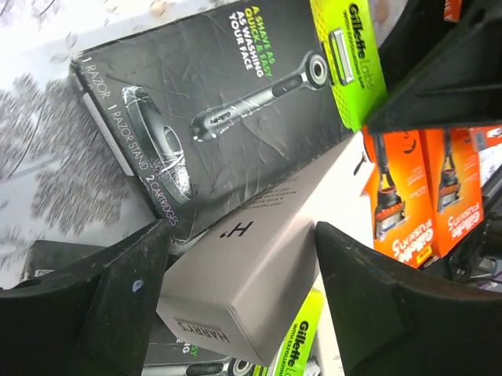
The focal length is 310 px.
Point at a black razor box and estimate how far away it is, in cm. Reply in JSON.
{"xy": [212, 105], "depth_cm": 15.4}
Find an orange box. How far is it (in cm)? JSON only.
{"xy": [450, 156], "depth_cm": 33.5}
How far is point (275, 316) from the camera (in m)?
0.120
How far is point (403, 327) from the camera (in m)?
0.067
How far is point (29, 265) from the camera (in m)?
0.169
